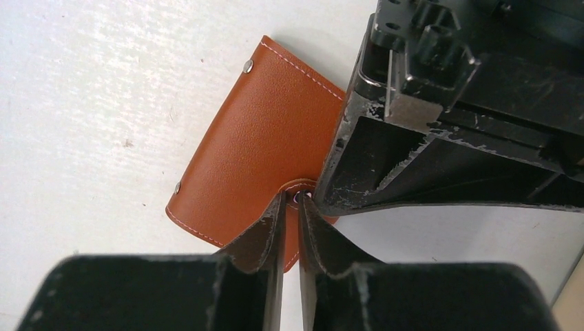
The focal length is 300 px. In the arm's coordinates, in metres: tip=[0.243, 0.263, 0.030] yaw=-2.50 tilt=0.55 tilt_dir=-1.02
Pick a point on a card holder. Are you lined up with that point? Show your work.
Card holder: pixel (262, 151)
Going straight down, the gripper lands at: (289, 183)
Offset right in the picture: about -0.014 m
Offset up in the picture: about 0.023 m
Picture right, in the arm's axes = (cos(yaw), sin(yaw)) = (cos(-2.50), sin(-2.50)) = (-0.801, -0.598)
Picture up, in the arm's axes = (-sin(yaw), cos(yaw)) = (0.598, -0.801)
Move = offset right * picture right + offset up * picture up = -0.014 * (-0.801, -0.598) + 0.023 * (0.598, -0.801) = (0.025, -0.010) m
New position = tip + move = (0.243, 0.263) + (0.025, -0.010) = (0.268, 0.253) m
Distance to move = sqrt(0.025^2 + (-0.010)^2) = 0.027 m
Lined up (within 0.02 m)? 0.027 >= 0.02, so no
